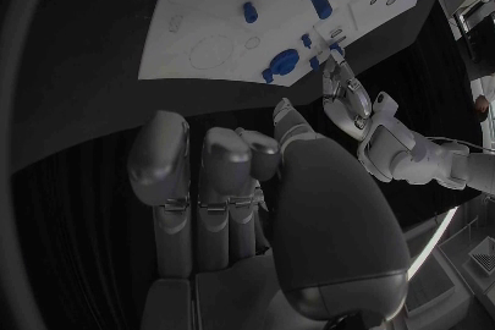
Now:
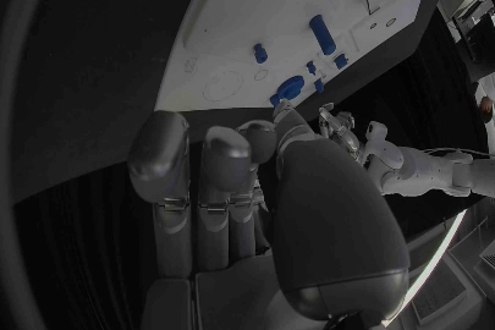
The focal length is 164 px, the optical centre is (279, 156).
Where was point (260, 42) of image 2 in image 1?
[251, 0]
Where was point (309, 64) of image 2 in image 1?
[305, 37]
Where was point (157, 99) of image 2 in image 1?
[141, 63]
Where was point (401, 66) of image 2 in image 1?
[399, 58]
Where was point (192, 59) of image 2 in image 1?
[177, 17]
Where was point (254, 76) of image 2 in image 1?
[245, 44]
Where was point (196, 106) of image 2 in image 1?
[182, 74]
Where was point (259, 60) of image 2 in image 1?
[249, 19]
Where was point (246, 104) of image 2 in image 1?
[237, 76]
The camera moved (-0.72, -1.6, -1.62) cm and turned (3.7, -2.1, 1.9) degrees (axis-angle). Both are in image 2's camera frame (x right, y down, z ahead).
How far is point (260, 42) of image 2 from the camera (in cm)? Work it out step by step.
In image 1: (251, 0)
Lens distortion: too large to triangulate
Estimated depth ≈ 16.0 cm
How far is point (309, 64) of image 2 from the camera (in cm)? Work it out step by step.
In image 1: (305, 37)
Lens distortion: too large to triangulate
Estimated depth ≈ 28.0 cm
